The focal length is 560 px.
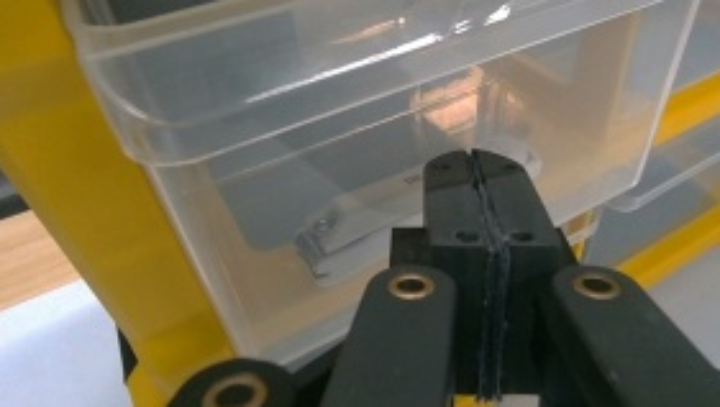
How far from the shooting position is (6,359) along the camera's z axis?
0.28 m

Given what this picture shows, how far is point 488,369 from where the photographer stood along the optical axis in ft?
0.28

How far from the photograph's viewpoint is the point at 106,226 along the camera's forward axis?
0.10m

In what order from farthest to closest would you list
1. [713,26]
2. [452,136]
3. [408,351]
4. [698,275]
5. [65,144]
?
[698,275] > [713,26] > [452,136] > [65,144] > [408,351]

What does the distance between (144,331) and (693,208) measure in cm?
24.1

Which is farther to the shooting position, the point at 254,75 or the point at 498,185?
the point at 498,185

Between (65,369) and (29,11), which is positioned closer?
(29,11)

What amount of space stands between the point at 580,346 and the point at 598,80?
94mm

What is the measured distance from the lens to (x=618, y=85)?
13.9 cm

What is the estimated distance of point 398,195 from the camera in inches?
5.03

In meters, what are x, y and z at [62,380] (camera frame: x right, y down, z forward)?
(-0.133, 0.079, 0.268)

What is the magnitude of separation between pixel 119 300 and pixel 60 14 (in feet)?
0.18

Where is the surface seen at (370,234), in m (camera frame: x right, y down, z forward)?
(0.003, 0.007, 0.127)

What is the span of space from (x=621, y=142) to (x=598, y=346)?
113mm

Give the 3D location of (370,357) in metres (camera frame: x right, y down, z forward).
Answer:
(0.001, 0.017, 0.063)

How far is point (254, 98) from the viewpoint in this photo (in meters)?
0.07

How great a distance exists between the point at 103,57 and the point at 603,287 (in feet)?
0.23

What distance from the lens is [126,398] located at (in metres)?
0.26

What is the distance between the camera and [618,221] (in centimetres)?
21.7

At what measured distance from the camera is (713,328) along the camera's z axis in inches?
9.67

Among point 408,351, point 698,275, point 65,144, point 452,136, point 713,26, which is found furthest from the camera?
point 698,275

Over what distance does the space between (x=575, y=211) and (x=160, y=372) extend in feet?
0.39

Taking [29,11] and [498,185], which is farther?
[498,185]
